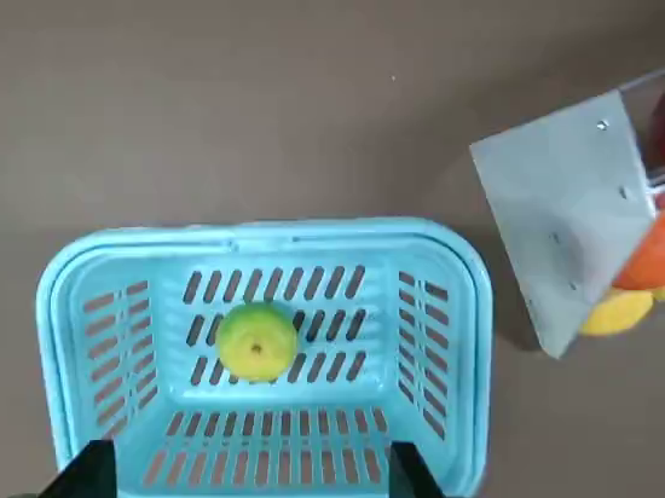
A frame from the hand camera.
Measured along the approach axis, the fingertips are short of the green apple located at (256, 342) by 0.290 meters.
